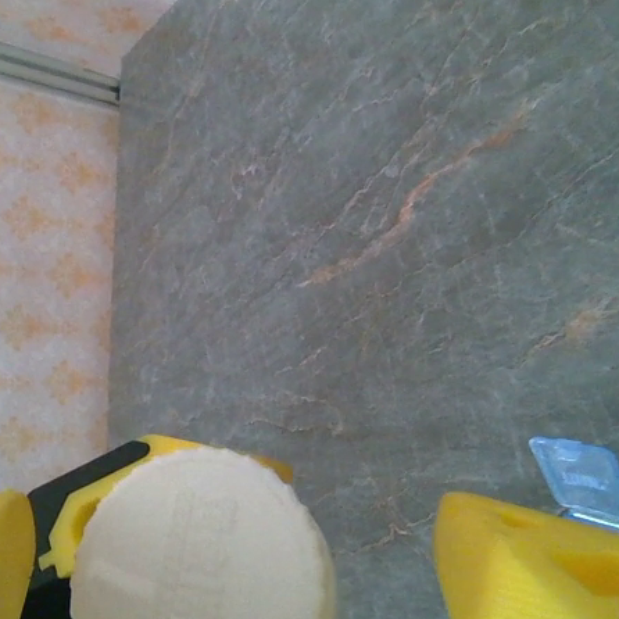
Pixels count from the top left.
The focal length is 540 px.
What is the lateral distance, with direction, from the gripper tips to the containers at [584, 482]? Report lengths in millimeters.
127 millimeters right
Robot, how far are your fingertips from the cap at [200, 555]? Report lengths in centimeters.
1.0 centimeters
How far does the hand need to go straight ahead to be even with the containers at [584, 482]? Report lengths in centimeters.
8.0 centimeters
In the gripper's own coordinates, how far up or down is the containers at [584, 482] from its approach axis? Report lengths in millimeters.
67 millimeters down
